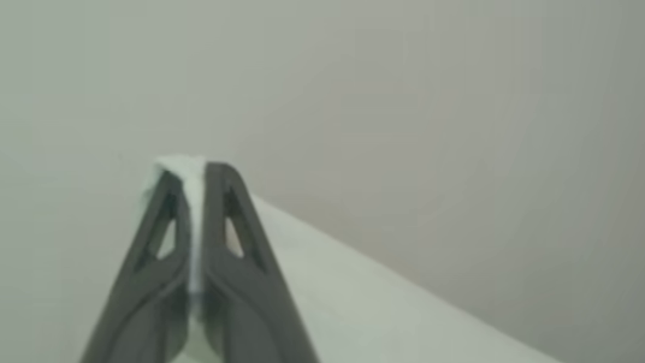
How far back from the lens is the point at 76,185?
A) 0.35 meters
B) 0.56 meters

A) 0.35 meters

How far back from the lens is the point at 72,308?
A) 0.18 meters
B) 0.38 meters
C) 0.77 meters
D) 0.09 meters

B) 0.38 meters

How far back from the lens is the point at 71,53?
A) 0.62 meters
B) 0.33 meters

B) 0.33 meters

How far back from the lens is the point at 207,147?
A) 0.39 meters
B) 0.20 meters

A) 0.39 meters

